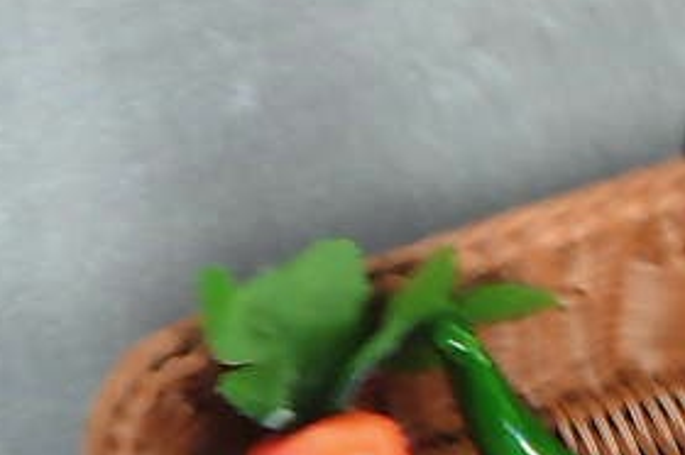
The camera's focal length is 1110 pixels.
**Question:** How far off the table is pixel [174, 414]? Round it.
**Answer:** 0.06 meters

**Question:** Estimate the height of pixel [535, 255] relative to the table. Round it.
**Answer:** 0.07 meters

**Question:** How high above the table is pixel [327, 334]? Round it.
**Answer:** 0.07 meters

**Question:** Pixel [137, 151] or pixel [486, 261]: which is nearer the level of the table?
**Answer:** Pixel [137, 151]

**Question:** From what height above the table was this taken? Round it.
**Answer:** 0.32 meters

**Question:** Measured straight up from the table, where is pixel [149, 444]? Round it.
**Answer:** 0.06 meters

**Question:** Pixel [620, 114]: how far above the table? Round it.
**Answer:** 0.00 meters

